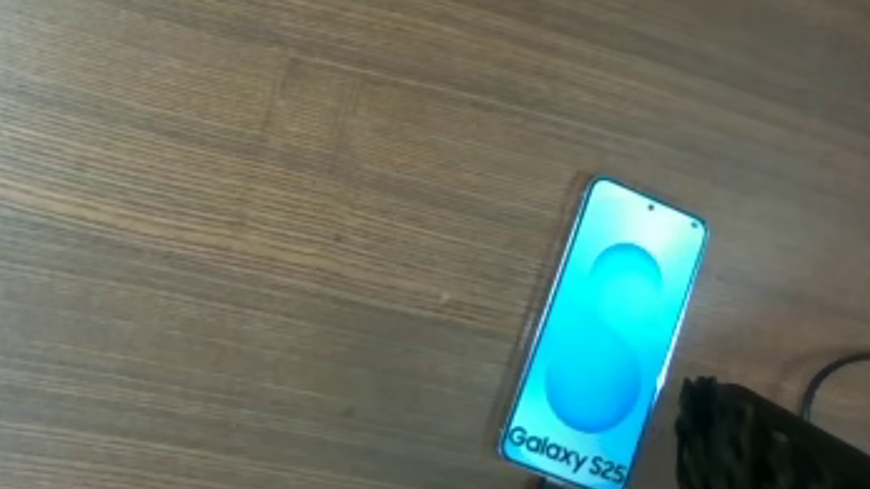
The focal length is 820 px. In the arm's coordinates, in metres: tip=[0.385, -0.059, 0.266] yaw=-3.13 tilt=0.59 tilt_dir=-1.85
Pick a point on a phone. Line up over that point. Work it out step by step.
Phone: at (597, 359)
Spot straight below the gripper: (196, 271)
Offset right in the image ≈ 0.197 m
Offset up in the image ≈ -0.043 m
Image right, in the arm's axes = (cos(yaw), sin(yaw)) = (cos(-3.13), sin(-3.13)) = (-1.000, -0.012)
Image up, in the arm's axes = (-sin(yaw), cos(yaw)) = (0.012, -1.000)
Move = offset right × image right + offset up × image up = 0.197 × (-1.000, -0.012) + (-0.043) × (0.012, -1.000) = (-0.198, 0.041) m
Target = tip + move = (0.385, -0.059) + (-0.198, 0.041) = (0.187, -0.018) m
Length of the move = √((-0.198)² + 0.041²) = 0.202 m
Lined up before moving (within 0.02 m)? 0.202 ≥ 0.02, so no
